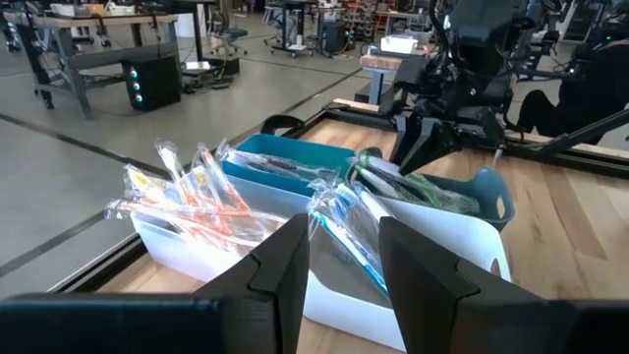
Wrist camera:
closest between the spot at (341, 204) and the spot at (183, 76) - the spot at (341, 204)
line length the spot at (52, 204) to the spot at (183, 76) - 8.1 feet
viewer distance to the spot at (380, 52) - 5.9 feet
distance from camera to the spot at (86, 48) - 11.0 feet
